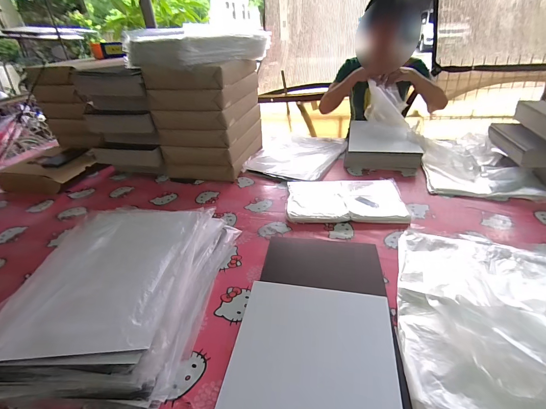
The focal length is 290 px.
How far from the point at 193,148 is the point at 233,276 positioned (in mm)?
551

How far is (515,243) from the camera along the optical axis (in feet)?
2.269

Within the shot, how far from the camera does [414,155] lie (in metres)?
1.037

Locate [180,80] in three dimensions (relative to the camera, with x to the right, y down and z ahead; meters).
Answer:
(-0.286, -0.384, 0.895)

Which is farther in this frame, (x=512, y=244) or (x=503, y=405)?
(x=512, y=244)

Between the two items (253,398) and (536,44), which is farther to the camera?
(536,44)

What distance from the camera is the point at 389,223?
2.460 ft

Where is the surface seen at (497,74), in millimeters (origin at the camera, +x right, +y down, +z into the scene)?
(1266, -734, 1625)

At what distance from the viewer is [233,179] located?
3.363 ft

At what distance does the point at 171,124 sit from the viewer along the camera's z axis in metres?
0.985

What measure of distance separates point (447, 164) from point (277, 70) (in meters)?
1.238

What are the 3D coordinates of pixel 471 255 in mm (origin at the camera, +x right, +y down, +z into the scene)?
(440, 113, 640)

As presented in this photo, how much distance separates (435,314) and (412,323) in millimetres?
45

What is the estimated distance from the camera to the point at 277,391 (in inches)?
17.17

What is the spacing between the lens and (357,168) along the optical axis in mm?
1053

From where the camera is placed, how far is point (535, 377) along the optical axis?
1.257 feet

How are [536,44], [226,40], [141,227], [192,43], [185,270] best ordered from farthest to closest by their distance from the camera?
[536,44], [226,40], [192,43], [141,227], [185,270]

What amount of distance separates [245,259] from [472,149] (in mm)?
943

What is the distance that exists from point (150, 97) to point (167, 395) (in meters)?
0.854

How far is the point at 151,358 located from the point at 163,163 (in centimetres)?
79.9

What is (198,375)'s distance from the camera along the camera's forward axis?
45.6cm

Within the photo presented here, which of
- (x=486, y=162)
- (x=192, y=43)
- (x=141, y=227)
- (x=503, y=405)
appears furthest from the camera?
(x=486, y=162)
